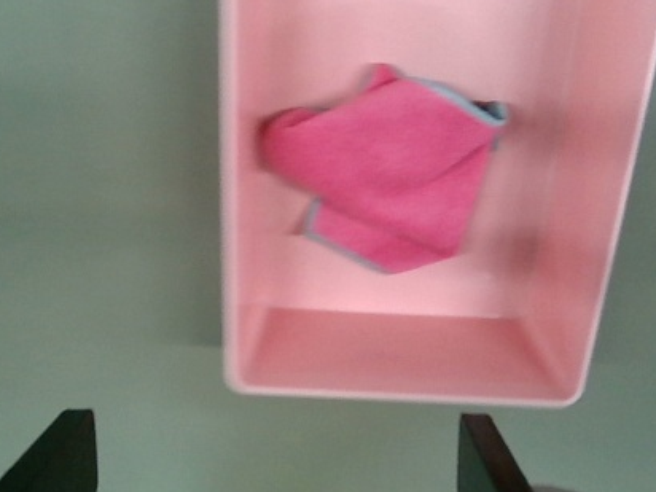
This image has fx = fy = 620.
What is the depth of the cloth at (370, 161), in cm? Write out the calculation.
Actual size ≈ 14.4 cm
Opposite edges: (339, 250), (401, 74)
Size in the image = √((401 - 339)² + (250 - 74)²) = 187 px
Depth = focal length · actual size / size in the image = 620 · 14.4 / 187 = 47.7 cm
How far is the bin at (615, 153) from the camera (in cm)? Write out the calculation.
Actual size ≈ 24.4 cm
Opposite edges: (220, 127), (635, 149)
Size in the image = √((635 - 220)² + (149 - 127)²) = 416 px
Depth = focal length · actual size / size in the image = 620 · 24.4 / 416 = 36.4 cm
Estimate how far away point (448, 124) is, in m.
0.439
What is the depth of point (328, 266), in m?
0.500
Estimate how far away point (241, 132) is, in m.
0.383
